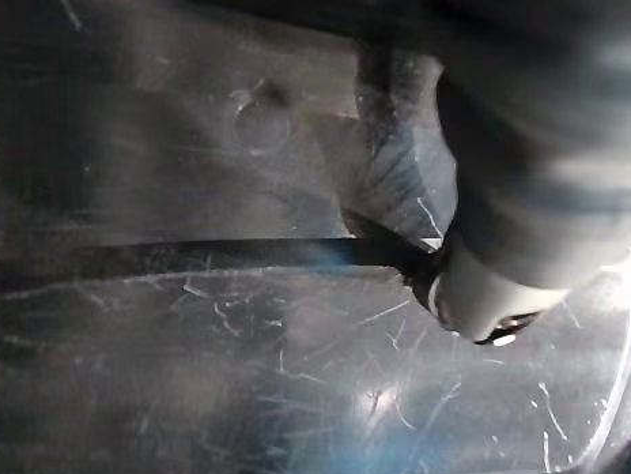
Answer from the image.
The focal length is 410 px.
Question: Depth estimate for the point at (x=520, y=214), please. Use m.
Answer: about 0.060 m

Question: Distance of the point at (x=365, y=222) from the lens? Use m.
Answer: about 0.103 m

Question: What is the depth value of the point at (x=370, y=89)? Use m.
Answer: about 0.095 m

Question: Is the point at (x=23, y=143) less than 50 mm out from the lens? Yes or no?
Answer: no

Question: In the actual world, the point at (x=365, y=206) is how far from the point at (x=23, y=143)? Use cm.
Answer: about 7.0 cm

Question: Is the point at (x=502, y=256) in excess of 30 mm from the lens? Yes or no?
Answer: yes

